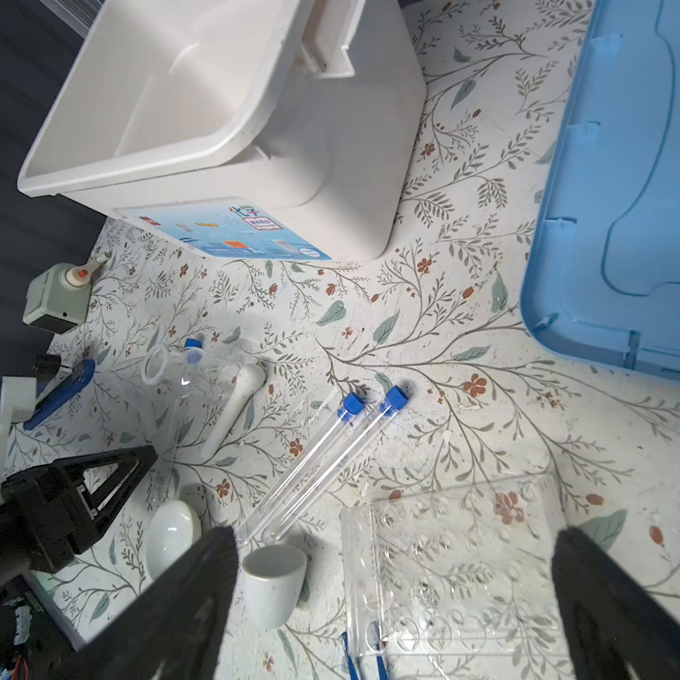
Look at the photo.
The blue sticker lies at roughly 34.4 cm from the camera.
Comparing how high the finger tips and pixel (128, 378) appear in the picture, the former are lower.
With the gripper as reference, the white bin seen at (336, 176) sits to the left.
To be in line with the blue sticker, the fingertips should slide 14.9 cm to the left.
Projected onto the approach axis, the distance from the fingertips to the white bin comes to 21.6 cm.
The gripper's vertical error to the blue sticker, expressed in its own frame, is 0.6 cm up.
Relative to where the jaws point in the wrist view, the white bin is 5.8 cm up.
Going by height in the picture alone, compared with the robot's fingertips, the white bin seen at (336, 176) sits higher.
